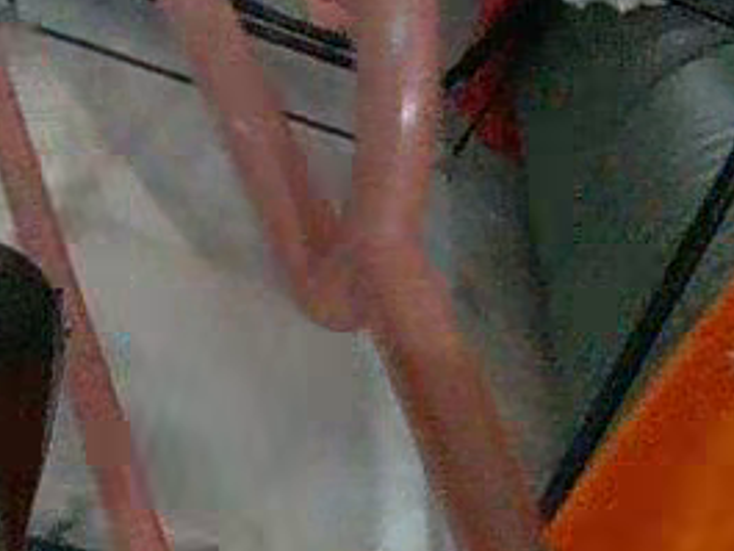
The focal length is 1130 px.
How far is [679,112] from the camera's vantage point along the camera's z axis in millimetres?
951

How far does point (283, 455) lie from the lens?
0.982 metres

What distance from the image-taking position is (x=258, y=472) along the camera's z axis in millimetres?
960

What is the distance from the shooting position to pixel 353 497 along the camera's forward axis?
3.232 ft

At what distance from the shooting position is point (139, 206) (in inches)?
43.33

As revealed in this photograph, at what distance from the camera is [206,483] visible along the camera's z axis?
93.1cm
